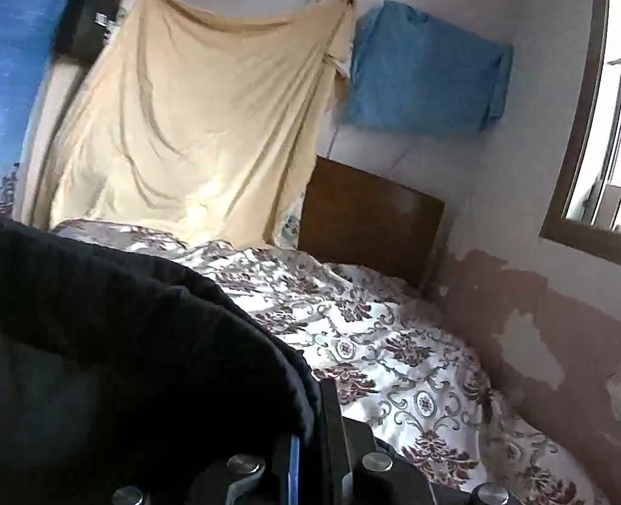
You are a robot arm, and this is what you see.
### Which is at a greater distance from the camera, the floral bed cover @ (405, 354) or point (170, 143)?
point (170, 143)

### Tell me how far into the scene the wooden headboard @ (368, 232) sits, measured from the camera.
approx. 188.3 cm

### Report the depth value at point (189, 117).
approx. 155.0 cm

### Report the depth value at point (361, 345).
approx. 101.0 cm

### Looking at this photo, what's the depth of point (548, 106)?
approx. 117.9 cm

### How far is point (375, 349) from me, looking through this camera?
approx. 100.9 cm

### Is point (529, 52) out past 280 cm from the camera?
no

